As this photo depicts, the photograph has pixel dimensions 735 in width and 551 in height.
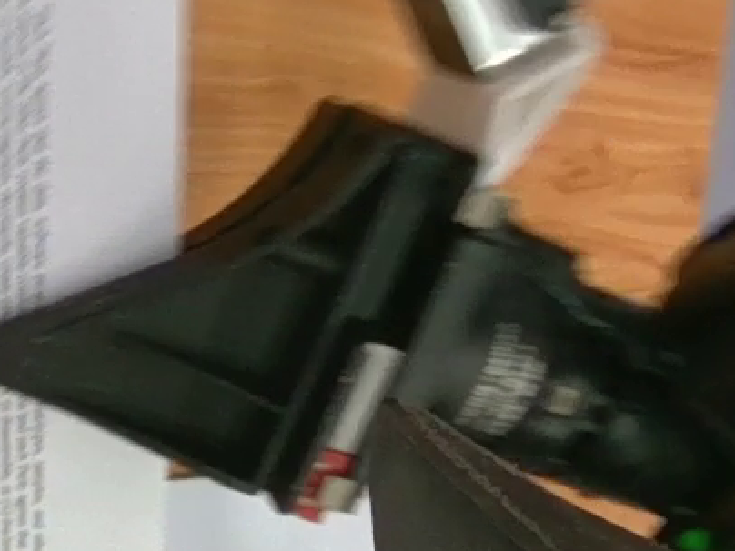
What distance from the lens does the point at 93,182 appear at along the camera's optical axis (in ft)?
1.00

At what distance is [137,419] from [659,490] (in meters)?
0.14

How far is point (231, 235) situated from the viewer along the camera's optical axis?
1.005 ft

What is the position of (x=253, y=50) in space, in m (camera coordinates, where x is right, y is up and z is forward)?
(-0.049, 0.095, 0.501)

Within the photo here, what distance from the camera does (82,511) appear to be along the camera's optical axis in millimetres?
325

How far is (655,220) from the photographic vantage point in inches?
31.40

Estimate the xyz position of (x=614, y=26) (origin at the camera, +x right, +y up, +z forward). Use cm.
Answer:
(13.5, 14.3, 72.3)

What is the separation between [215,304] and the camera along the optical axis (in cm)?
30.1

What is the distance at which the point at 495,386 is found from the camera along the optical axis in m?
0.32

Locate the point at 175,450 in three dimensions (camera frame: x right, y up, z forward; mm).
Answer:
(-50, -45, 303)

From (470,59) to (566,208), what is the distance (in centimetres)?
41.7

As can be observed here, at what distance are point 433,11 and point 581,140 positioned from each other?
0.42 meters

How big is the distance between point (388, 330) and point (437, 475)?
7.13 inches

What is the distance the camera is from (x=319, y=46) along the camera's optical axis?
0.53 m

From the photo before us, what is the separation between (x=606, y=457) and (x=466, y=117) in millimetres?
99

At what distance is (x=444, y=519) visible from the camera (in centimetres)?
12.2

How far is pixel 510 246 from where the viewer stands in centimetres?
32.2
